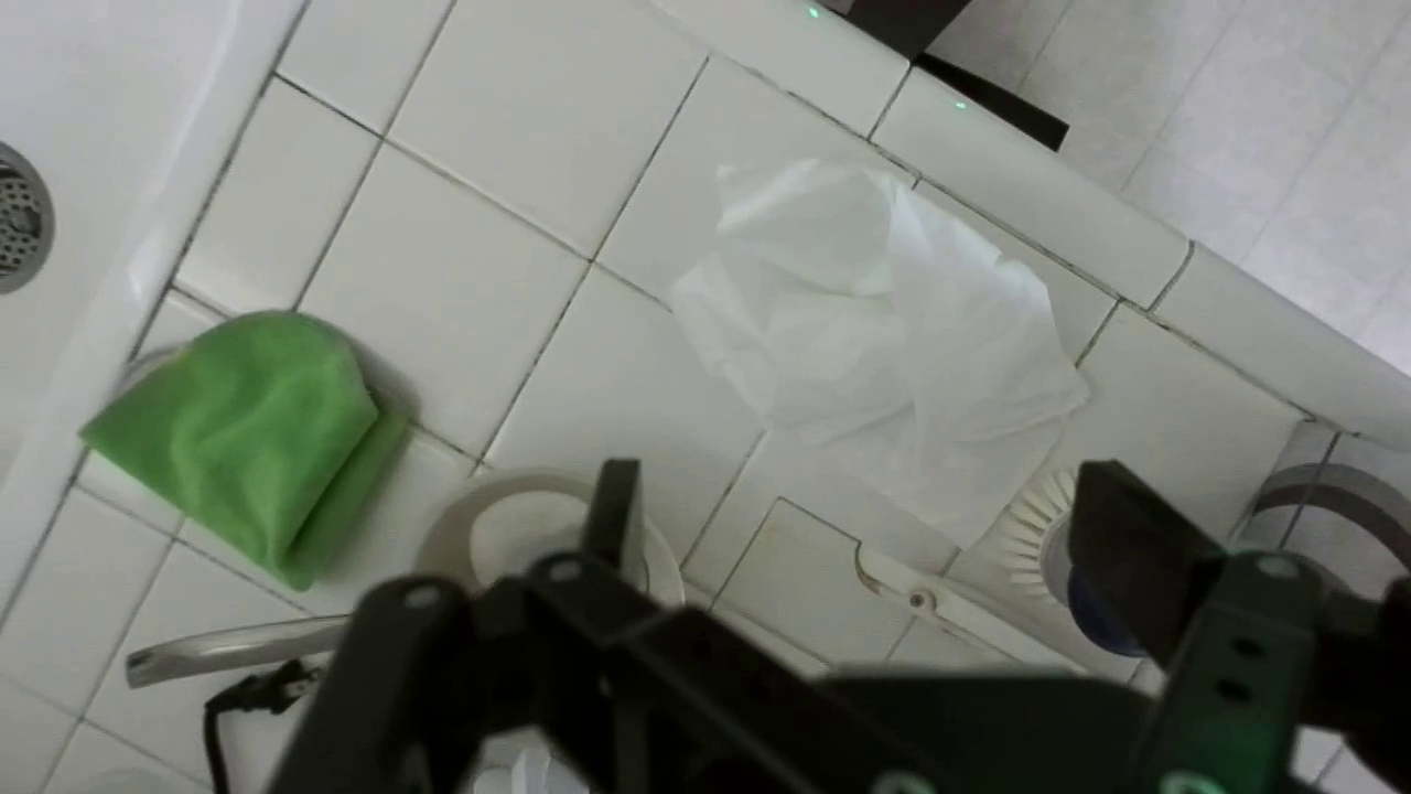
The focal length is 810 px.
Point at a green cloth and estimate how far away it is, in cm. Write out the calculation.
Position in the image: (255, 430)
Edge pixels: (170, 357), (372, 500)
Apparent span = sqrt((372 - 170)**2 + (500 - 357)**2) = 247 px
Physical span ~ 11.5 cm
Depth = focal length * physical span / apparent span = 810 * 11.5 / 247 = 37.7 cm
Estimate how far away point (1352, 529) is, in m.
0.335
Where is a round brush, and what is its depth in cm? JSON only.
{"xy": [1041, 542], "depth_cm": 38.6}
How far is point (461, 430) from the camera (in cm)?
39.4
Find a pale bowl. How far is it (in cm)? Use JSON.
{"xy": [667, 562], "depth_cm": 39.8}
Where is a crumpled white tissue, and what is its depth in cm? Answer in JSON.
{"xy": [881, 332], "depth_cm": 33.7}
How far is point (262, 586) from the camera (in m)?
0.408
